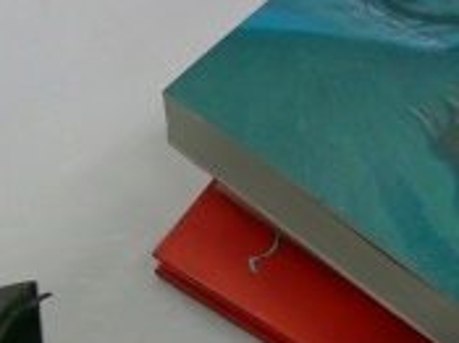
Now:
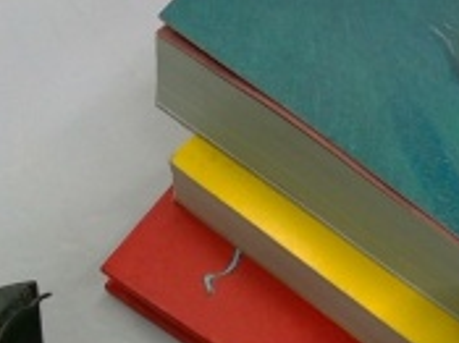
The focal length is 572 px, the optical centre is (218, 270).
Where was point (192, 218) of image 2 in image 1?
[235, 207]
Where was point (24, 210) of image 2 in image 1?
[77, 203]
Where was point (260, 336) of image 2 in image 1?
[302, 311]
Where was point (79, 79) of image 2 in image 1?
[122, 82]
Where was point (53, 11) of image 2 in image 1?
[95, 20]
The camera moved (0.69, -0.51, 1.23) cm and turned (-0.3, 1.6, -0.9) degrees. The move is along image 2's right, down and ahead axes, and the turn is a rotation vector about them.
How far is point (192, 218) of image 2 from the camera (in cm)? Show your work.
Match in image 1: (235, 207)
Lens distortion: small
Corrected for the turn = (235, 207) rotated by (0.3, -1.6, 0.9) degrees = (220, 204)
Shift in x = 220 - 192 = 28 px
Pixels from centre = 220 - 218 = 2 px
Depth = (focal length * move right - pixels from centre * move ahead) / shift = (572 * 0.69 - 2 * 1.23) / 28 = (394.68 - 2.46) / 28 = 392.22 / 28 = 14.0 cm
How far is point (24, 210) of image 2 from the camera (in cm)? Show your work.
Match in image 1: (77, 203)
Lens distortion: small
Corrected for the turn = (77, 203) rotated by (0.3, -1.6, 0.9) degrees = (61, 197)
Shift in x = 61 - 24 = 37 px
Pixels from centre = 61 - 218 = -157 px
Depth = (focal length * move right - pixels from centre * move ahead) / shift = (572 * 0.69 - (-157) * 1.23) / 37 = (394.68 - (-193.11)) / 37 = 587.79 / 37 = 15.9 cm
